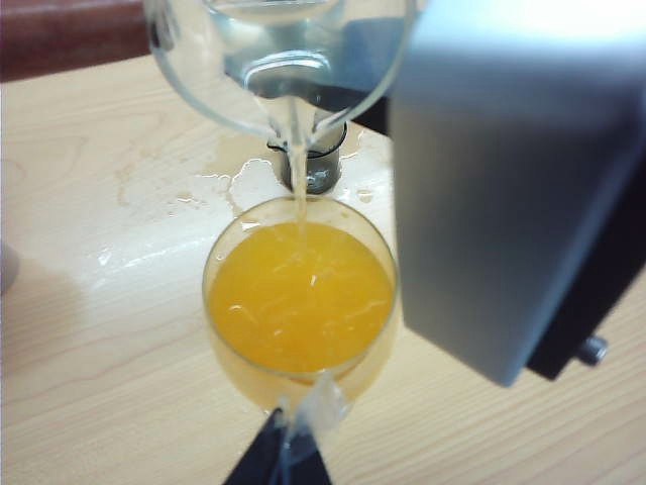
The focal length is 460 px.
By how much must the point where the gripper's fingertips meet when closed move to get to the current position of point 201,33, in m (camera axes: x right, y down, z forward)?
(-0.025, -0.094, 0.028)

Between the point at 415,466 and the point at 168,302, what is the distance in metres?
0.21

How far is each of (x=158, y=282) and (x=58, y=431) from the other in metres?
0.12

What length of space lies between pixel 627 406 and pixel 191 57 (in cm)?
36.5

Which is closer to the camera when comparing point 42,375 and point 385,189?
point 42,375

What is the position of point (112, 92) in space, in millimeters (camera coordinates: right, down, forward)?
(-208, -144, 438)

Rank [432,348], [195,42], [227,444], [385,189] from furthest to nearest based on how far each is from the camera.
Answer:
[385,189] > [432,348] > [227,444] > [195,42]

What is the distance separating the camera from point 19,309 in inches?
13.58

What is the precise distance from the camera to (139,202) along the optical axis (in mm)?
387

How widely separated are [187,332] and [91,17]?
265 mm

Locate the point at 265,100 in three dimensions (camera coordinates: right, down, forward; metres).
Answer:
(-0.019, -0.041, 0.132)

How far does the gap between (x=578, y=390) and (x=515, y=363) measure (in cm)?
30.3

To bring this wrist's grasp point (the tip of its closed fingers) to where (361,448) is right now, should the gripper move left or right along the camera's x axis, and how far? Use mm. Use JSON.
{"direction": "right", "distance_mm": 30}

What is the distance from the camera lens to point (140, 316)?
345 mm

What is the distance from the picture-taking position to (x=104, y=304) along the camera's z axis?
13.72 inches

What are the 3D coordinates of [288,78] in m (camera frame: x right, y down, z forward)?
(-0.013, -0.048, 0.133)

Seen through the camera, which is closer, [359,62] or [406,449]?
[359,62]

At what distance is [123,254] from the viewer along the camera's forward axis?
367 millimetres

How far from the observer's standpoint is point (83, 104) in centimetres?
43.1

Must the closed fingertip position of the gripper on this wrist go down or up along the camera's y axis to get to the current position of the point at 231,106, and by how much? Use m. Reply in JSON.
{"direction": "up", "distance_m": 0.076}

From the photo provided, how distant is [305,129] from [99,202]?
12.29 inches

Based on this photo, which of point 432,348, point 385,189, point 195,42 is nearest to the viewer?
point 195,42

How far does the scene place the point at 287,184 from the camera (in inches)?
15.45

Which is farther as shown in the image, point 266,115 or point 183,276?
point 183,276

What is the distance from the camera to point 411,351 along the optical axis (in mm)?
341

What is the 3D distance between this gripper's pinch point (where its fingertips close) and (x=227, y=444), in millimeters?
243

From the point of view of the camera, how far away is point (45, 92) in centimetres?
43.5
